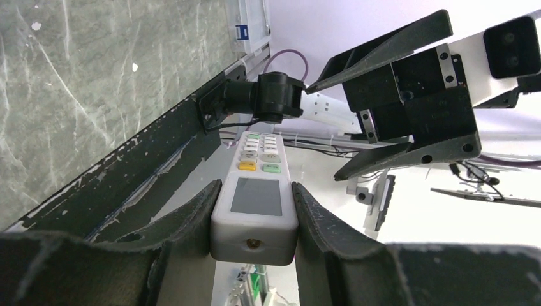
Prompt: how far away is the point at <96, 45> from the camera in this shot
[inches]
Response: It's roughly 11.0 in from the lens.

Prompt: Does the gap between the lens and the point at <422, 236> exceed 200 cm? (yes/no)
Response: No

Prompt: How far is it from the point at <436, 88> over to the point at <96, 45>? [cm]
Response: That's roughly 32.8 cm.

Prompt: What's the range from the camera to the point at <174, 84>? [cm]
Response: Maybe 40.1 cm.

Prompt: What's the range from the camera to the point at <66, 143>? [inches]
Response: It's about 10.2 in away.

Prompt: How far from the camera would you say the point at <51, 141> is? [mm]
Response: 247 mm or so.

